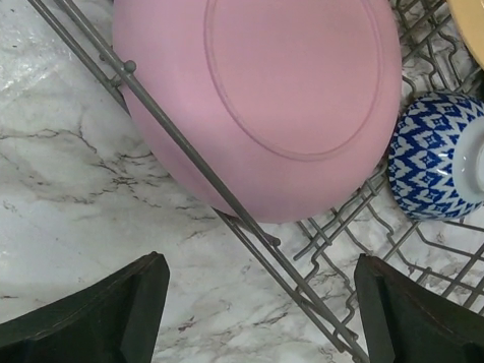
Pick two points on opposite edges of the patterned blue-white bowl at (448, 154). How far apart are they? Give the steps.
True span ≈ 10.4 cm
Edge pixels: (449, 92), (449, 219)
Span in pixels = 219 - 92 = 127 px
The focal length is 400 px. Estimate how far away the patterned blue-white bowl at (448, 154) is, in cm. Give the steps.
Depth = focal length · true span / span in pixels = 400 · 10.4 / 127 = 32.8 cm
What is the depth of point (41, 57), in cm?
21.7
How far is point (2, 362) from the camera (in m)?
0.062
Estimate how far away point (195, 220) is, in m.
0.278
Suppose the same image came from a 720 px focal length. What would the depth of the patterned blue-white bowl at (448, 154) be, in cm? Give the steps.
Depth = focal length · true span / span in pixels = 720 · 10.4 / 127 = 59.0 cm
